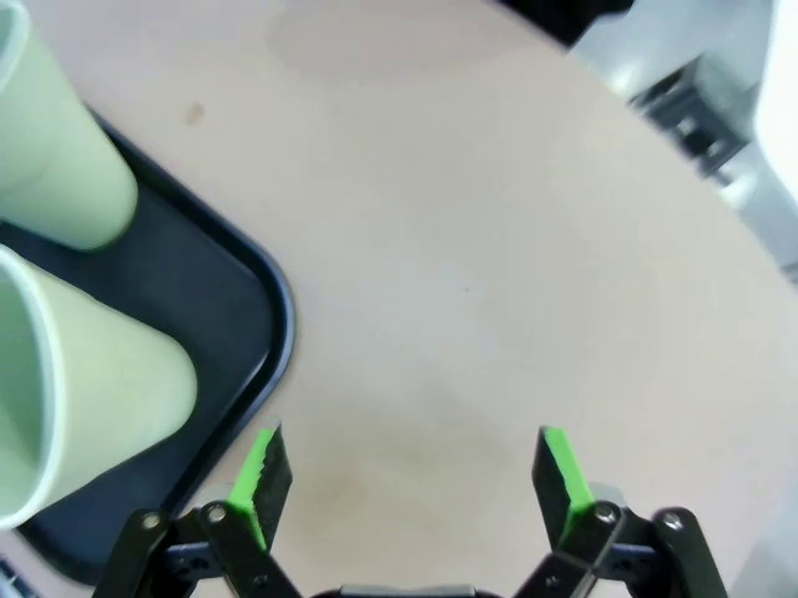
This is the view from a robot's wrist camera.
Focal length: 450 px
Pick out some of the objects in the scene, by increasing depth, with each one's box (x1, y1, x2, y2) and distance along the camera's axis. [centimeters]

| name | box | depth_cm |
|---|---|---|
| light green cup | [0, 245, 196, 531] | 10.7 |
| light green cup | [0, 0, 137, 250] | 17.1 |
| black tray | [0, 127, 294, 584] | 25.4 |

